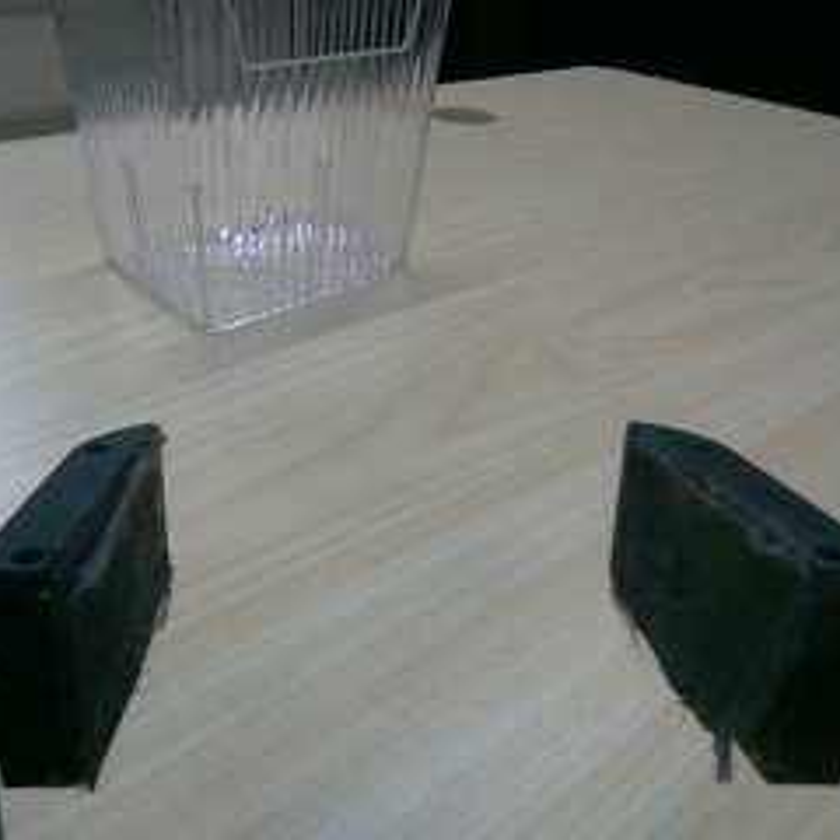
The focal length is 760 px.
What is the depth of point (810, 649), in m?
0.066
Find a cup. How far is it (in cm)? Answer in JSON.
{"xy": [253, 99], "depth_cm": 22.0}
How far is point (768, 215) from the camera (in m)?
0.389
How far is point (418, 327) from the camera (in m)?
0.263
